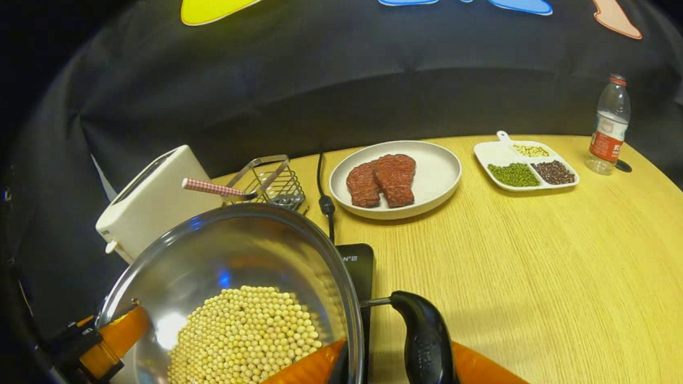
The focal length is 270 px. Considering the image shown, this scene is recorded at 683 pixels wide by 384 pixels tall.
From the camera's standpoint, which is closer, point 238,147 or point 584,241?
point 584,241

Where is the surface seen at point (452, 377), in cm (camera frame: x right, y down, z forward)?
(4.2, 8.3, 7.2)

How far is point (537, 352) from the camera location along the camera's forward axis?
5.37 inches

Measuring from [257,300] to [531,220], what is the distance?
33.0cm

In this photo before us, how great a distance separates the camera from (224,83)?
0.483 meters

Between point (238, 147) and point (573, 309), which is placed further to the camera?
point (238, 147)

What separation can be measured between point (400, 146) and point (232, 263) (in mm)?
364

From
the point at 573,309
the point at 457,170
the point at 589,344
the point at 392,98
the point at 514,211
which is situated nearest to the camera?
the point at 589,344

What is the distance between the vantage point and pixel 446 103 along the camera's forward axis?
1.481 ft

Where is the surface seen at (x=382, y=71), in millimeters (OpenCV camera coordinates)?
(63, -256, 434)

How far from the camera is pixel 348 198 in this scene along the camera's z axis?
0.384 metres

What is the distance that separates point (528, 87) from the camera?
381mm

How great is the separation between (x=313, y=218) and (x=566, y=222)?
0.360 m

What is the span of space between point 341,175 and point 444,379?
1.249 feet

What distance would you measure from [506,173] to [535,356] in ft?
0.991

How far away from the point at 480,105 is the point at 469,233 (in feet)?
1.045

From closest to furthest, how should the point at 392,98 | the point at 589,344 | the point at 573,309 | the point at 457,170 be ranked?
1. the point at 589,344
2. the point at 573,309
3. the point at 457,170
4. the point at 392,98

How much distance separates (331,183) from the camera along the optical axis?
396 millimetres

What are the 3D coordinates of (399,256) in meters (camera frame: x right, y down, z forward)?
(0.067, 0.085, 0.289)

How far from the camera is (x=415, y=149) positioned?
455 millimetres

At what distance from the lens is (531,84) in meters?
0.375

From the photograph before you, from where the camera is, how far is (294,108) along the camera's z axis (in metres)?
0.508
